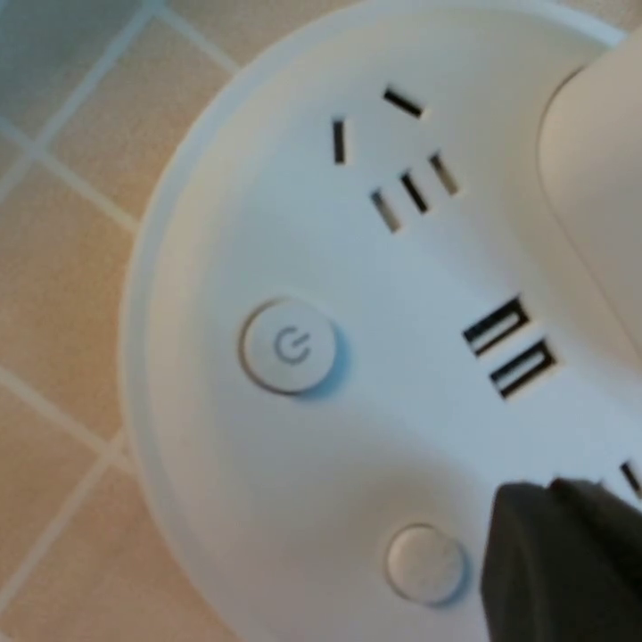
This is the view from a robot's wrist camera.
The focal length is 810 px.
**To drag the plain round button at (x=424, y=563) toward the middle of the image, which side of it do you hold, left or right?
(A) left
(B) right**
A

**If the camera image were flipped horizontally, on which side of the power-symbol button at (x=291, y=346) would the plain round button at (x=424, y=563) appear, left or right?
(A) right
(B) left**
B

